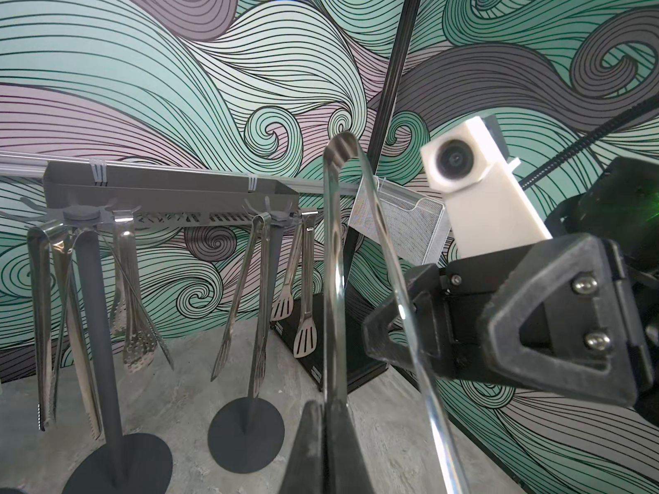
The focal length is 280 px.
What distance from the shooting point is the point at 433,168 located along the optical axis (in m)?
0.181

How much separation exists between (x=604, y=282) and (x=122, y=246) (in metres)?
0.353

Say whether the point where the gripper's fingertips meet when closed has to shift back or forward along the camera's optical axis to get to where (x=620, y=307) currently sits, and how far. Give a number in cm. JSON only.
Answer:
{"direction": "forward", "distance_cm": 1.9}

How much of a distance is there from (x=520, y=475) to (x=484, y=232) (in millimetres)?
740

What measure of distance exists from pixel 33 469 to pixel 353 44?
38.09 inches

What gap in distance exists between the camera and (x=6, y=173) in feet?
1.350

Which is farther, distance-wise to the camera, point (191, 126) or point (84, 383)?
point (191, 126)

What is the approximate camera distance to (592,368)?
10.6 centimetres

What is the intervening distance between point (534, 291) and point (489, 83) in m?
0.677

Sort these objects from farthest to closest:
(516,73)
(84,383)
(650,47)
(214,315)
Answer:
(214,315)
(516,73)
(650,47)
(84,383)

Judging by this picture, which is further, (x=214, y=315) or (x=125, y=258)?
(x=214, y=315)

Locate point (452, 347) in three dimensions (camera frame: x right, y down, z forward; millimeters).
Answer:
(77, 60, 176)

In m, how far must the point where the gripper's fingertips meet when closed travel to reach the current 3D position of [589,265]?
0.115

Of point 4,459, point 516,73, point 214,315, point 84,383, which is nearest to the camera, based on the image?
point 84,383

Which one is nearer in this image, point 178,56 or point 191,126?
point 178,56

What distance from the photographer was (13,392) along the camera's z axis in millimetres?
478

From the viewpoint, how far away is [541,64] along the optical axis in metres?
0.550

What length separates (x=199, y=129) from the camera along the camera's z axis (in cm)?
55.2

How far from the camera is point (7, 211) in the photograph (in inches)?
17.45

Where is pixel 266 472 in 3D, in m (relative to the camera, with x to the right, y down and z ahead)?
(-0.110, 0.365, 0.468)

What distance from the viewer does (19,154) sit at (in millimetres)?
416

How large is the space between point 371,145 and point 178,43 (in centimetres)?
52.5

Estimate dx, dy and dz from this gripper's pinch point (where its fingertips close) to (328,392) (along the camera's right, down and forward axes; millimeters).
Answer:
(2, -2, 7)

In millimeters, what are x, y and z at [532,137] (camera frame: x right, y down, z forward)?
(403, -203, 567)

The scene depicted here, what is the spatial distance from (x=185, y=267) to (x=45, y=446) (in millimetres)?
363

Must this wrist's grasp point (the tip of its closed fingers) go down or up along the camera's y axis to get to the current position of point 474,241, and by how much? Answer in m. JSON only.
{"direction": "up", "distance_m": 0.055}

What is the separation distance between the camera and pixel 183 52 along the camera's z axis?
491mm
